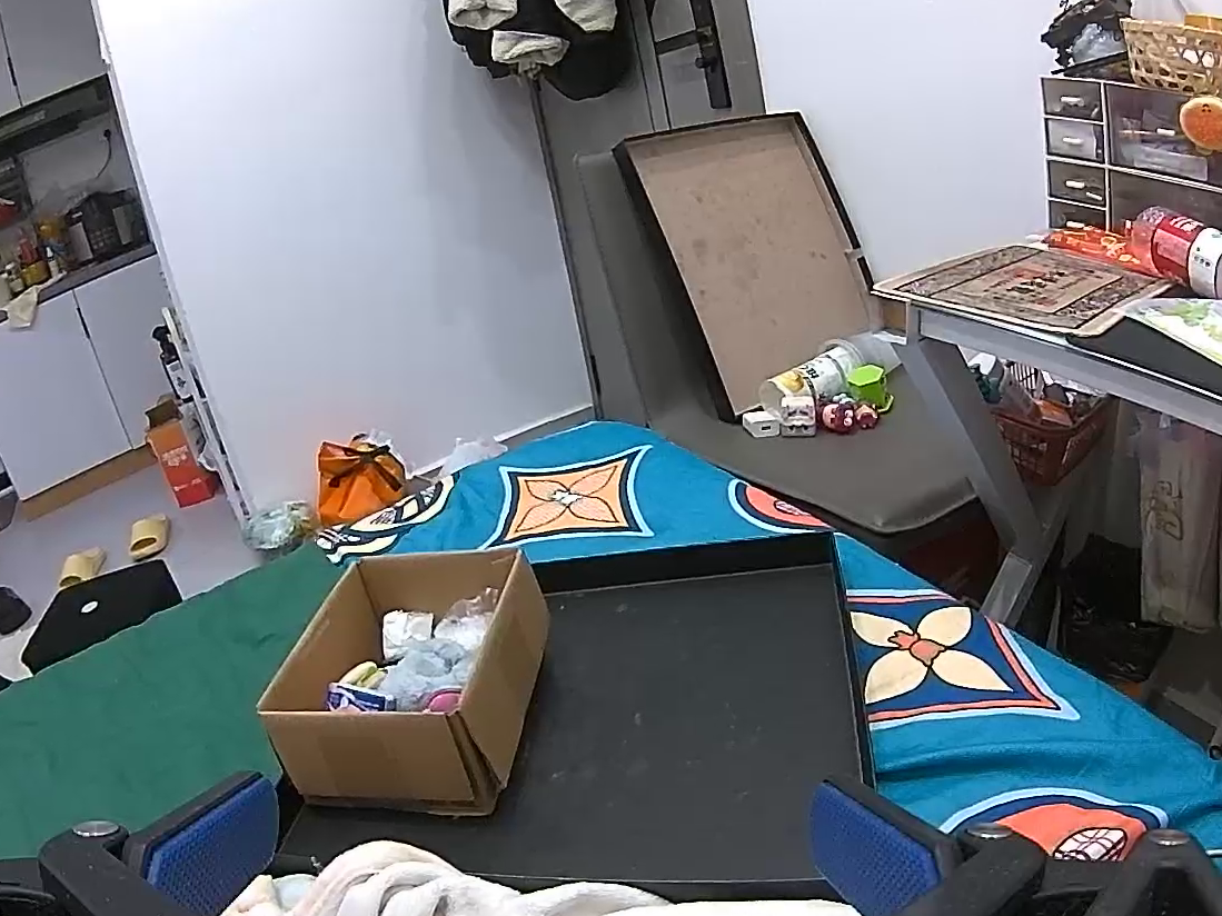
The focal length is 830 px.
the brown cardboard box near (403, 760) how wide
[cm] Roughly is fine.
19 cm, roughly.
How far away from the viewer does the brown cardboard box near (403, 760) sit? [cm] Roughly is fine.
Roughly 53 cm.
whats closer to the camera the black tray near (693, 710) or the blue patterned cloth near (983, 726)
The closer one is the blue patterned cloth.
